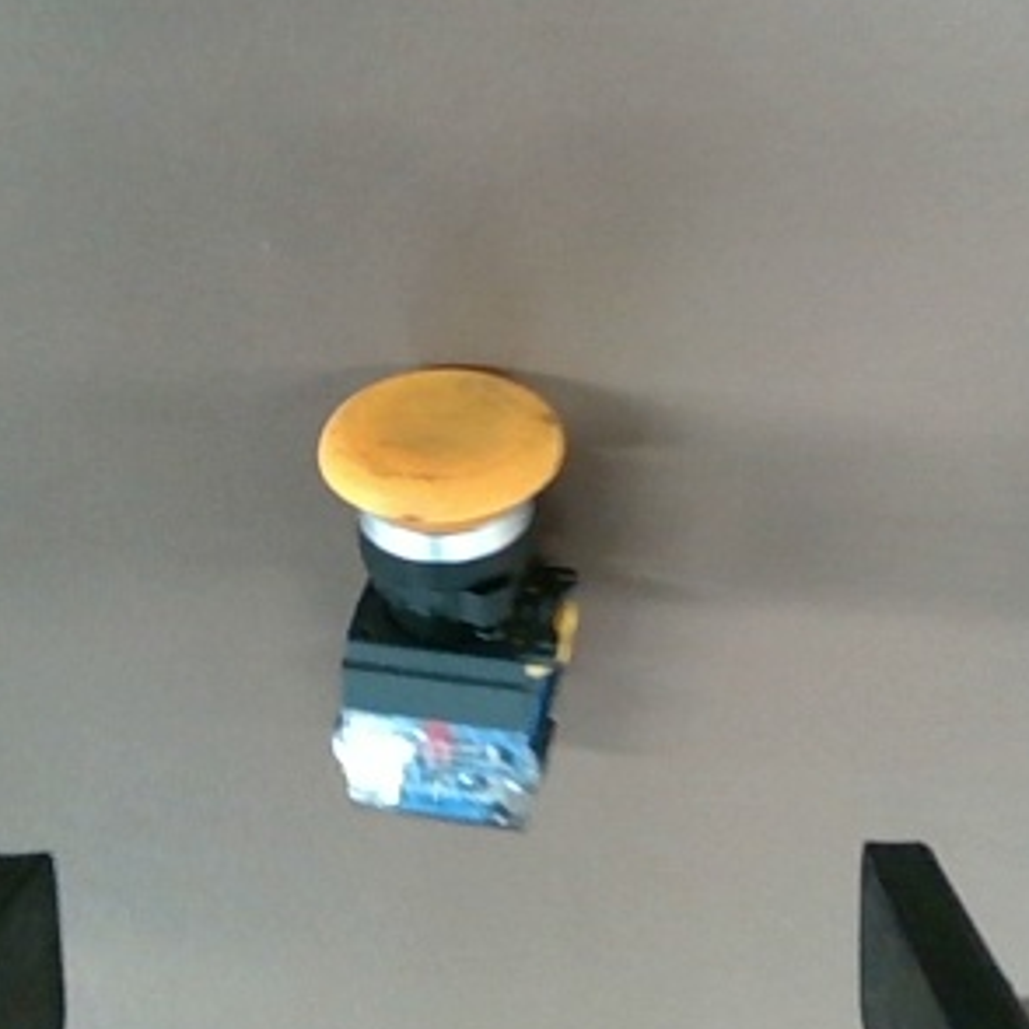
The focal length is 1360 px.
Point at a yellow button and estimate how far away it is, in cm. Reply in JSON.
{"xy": [439, 446], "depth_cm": 21.3}
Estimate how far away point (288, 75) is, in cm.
21.2
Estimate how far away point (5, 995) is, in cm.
13.5
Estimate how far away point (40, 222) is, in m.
0.231
